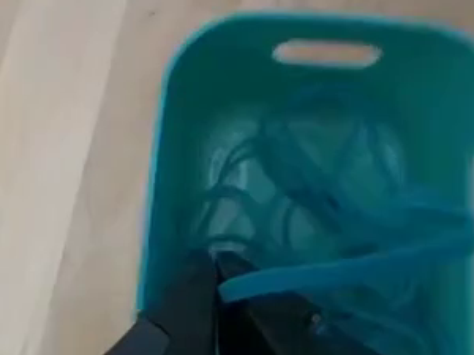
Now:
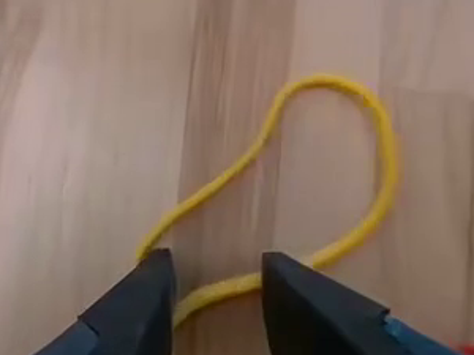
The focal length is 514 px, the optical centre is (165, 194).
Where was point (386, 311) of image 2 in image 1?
on the gripper
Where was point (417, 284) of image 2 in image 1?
out of view
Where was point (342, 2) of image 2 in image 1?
out of view
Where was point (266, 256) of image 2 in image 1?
on the gripper
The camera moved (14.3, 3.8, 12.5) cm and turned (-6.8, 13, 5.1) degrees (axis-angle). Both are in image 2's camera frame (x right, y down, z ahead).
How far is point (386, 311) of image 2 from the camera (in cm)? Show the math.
Match in image 1: it moves with the camera, so can't triangulate
Depth by eye: about 7.7 cm
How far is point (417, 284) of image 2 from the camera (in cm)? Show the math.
Match in image 1: out of view, so can't triangulate
Depth by eye: about 11.1 cm
